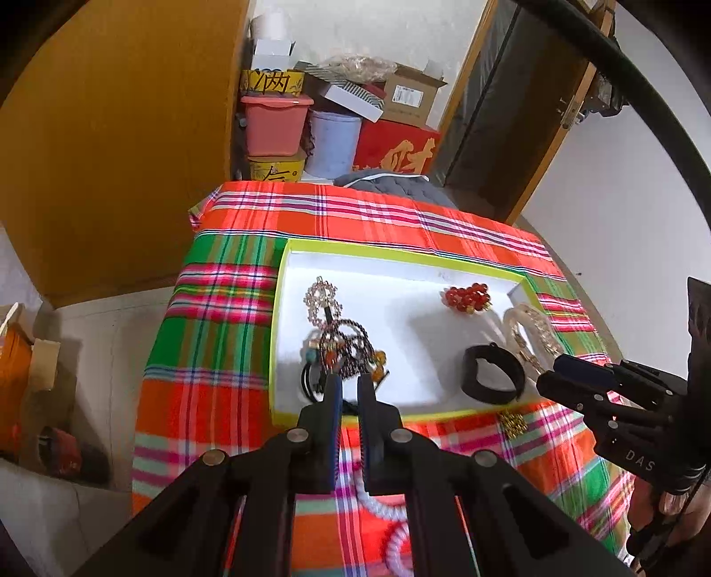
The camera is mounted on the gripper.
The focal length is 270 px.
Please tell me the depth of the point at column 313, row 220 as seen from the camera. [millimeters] roughly 303 mm
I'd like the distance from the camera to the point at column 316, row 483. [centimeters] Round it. roughly 6 cm
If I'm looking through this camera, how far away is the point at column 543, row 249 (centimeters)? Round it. roughly 43 cm
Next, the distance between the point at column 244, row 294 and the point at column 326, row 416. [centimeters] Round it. roughly 16 cm
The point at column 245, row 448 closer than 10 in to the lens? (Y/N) Y
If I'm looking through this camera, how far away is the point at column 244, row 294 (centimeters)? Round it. roughly 22 cm
